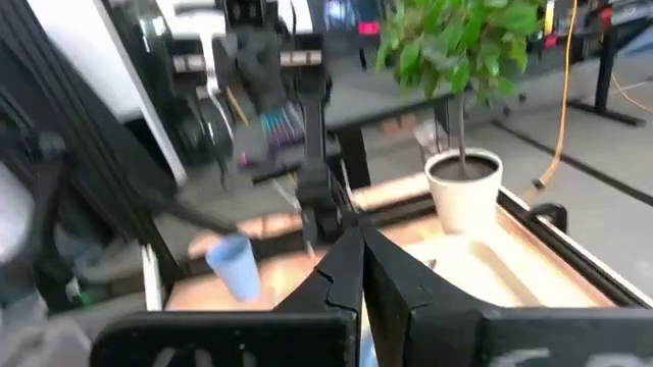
**Question:** Which would the camera see as farther away: point (617,229) or point (255,51)?
**Answer:** point (617,229)

**Question:** Estimate the real-world distance between point (553,268) and point (476,295). Give it in metres. Just the number.
**Answer:** 0.135

**Question:** Would you say point (312,41) is behind point (476,295), depth-wise, from the camera's view?
**Answer:** no

**Question:** Compute the depth of point (391,255) in camera coordinates. Give it in metres. Just the number.
**Answer:** 0.082

**Question:** How do point (277,218) and point (553,268) compare, which is closer to the camera?
**Answer:** point (553,268)

